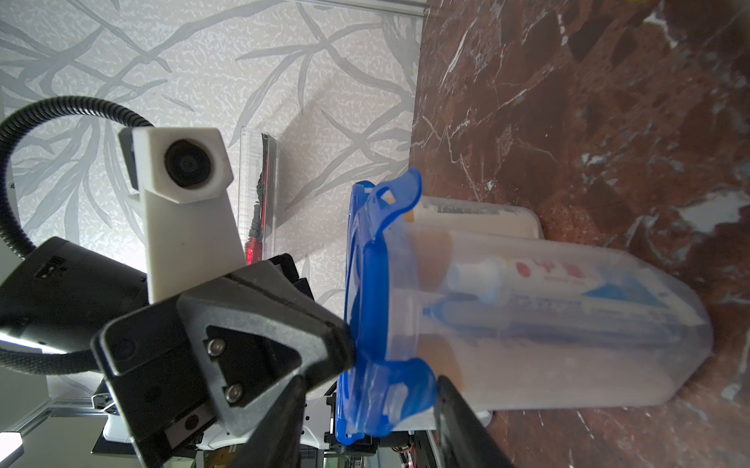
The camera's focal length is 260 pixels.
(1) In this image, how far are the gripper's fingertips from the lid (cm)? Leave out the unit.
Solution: 1
